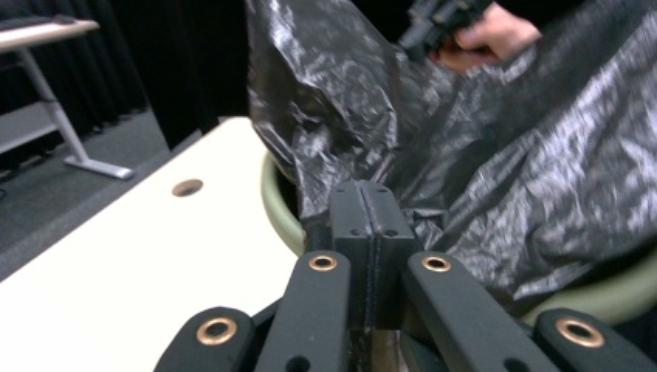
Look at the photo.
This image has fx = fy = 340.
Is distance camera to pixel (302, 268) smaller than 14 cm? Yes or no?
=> yes
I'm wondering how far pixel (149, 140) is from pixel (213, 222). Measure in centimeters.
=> I get 196.2 cm.
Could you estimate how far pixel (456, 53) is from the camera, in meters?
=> Approximately 0.361 m.
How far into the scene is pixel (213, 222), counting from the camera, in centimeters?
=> 45.7 cm or so.
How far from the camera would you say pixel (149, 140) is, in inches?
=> I'd say 83.6 in.
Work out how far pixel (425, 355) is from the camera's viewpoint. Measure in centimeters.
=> Looks like 6.8 cm.
